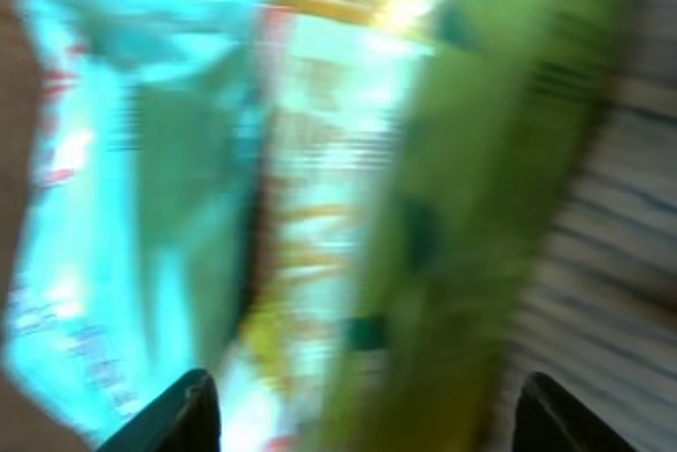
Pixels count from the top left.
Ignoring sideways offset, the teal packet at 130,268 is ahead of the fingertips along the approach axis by 1.8 in.
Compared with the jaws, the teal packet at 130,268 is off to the left.
